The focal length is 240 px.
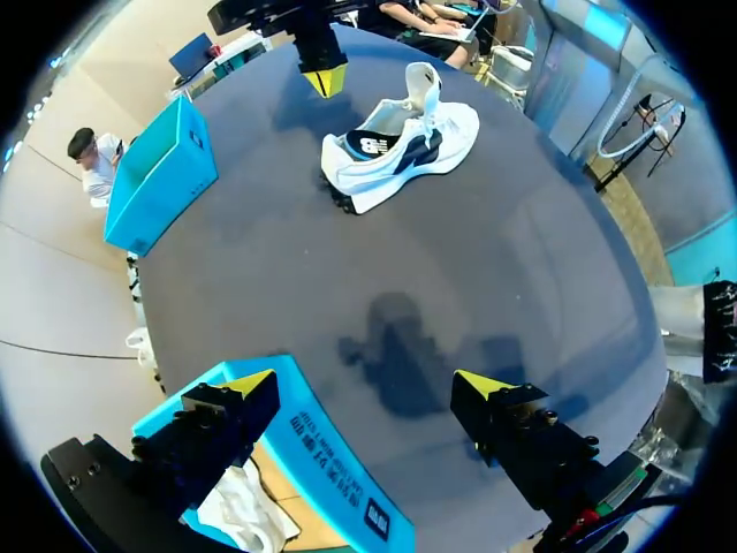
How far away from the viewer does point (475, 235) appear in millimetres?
324

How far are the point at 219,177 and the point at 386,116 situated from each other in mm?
380

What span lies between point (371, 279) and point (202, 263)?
32.7cm

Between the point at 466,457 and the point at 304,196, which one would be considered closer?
the point at 466,457

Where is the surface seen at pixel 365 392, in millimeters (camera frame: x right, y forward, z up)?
(-1, 302, -147)

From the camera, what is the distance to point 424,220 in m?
0.34

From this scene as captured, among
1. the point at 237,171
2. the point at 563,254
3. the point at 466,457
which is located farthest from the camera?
the point at 237,171

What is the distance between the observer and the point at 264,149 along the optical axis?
16.70 inches

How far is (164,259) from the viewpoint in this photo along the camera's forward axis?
413 millimetres

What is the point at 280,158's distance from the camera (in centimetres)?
40.9

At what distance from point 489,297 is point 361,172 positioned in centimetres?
23.8

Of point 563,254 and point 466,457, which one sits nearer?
point 466,457

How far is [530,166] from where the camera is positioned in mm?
333

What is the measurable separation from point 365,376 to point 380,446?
0.11 meters

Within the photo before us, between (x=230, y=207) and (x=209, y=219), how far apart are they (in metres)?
0.06

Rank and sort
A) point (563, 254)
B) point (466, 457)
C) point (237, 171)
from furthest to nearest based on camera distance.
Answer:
point (237, 171) > point (563, 254) > point (466, 457)

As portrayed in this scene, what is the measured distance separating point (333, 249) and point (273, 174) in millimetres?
206

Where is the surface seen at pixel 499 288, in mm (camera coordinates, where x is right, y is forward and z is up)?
(184, 304, -10)

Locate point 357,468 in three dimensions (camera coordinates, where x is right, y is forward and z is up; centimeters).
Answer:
(-1.2, 26.2, -25.5)

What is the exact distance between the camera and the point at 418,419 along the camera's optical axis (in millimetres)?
283

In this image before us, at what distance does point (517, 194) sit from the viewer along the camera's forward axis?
327 mm

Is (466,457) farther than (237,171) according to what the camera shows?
No

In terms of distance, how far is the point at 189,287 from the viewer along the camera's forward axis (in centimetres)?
38.3
